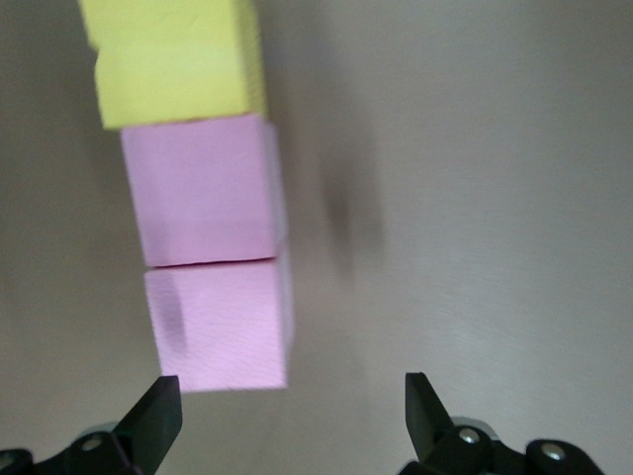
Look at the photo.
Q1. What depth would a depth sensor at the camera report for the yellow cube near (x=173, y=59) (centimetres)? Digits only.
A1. 15.2

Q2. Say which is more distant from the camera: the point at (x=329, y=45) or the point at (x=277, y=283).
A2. point at (x=329, y=45)

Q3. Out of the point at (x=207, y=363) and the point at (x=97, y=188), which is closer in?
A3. point at (x=207, y=363)

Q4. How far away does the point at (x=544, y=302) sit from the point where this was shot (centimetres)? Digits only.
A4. 22.0

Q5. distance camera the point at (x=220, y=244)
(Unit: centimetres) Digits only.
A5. 16.9

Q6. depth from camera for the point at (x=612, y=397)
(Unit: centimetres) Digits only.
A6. 22.8

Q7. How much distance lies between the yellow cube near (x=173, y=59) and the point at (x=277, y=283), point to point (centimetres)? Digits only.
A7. 10.2

